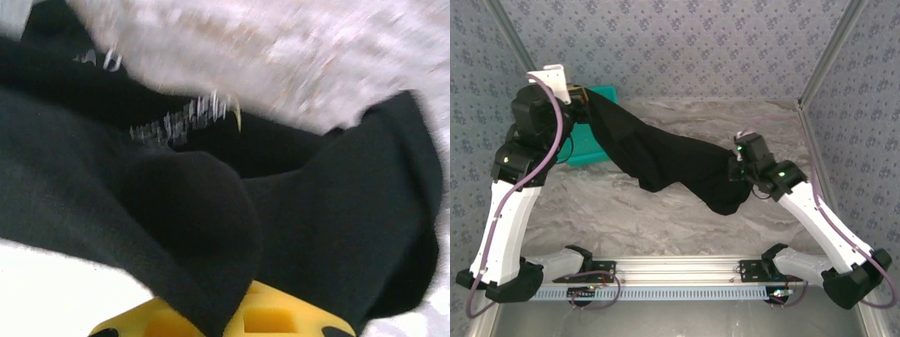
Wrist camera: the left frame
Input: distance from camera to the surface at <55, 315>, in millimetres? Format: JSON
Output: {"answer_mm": 308}
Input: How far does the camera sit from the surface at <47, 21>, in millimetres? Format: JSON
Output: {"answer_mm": 383}
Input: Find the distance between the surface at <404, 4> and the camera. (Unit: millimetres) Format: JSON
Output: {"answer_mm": 376}
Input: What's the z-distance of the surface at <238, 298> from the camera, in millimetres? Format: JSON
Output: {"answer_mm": 75}
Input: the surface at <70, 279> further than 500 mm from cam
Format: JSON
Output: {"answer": false}
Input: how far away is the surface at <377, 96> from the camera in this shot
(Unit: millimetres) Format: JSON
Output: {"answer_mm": 347}
